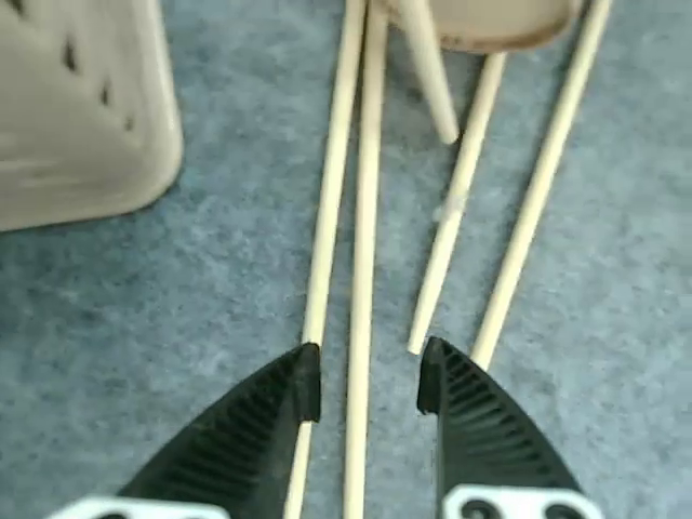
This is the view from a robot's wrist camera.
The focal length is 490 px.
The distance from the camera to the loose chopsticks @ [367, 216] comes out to 5.5 in.
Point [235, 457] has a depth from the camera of 3.4 in.
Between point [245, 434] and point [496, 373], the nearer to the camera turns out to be point [245, 434].
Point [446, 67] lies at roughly 5.9 in from the camera.
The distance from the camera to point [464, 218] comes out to 5.8 in.
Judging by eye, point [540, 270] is 5.9 in from the camera.
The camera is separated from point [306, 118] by 5.5 in.
